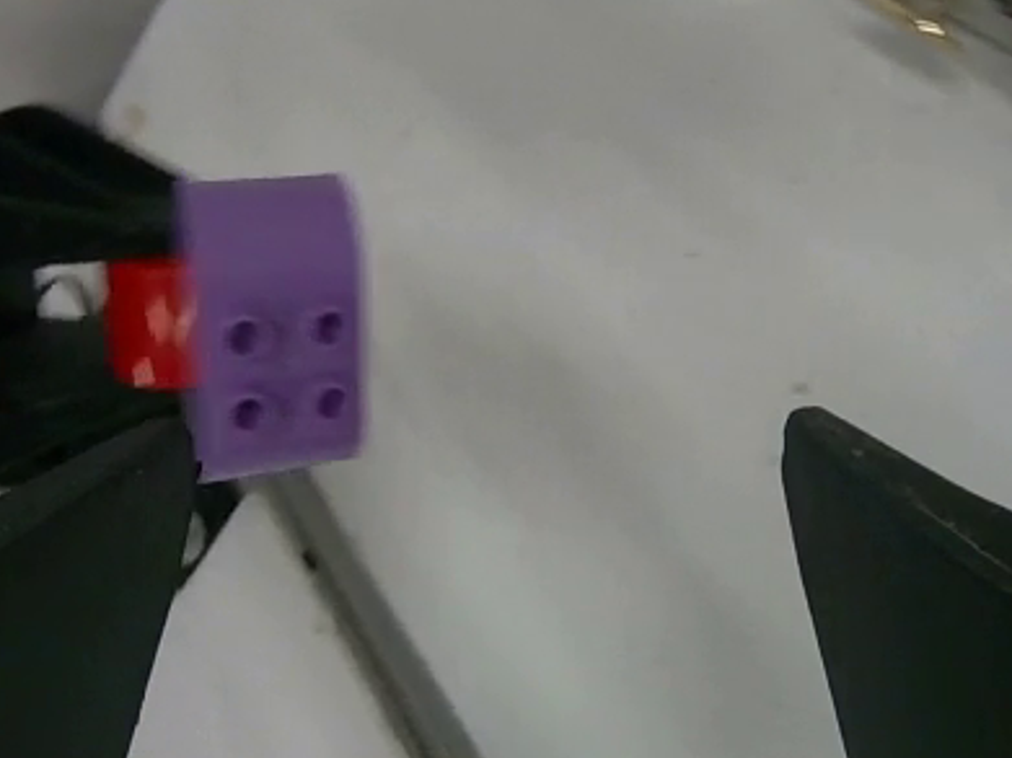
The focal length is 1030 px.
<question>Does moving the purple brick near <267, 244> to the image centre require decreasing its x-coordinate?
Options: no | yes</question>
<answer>no</answer>
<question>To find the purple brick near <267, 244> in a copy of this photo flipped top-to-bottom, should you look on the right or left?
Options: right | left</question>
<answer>left</answer>
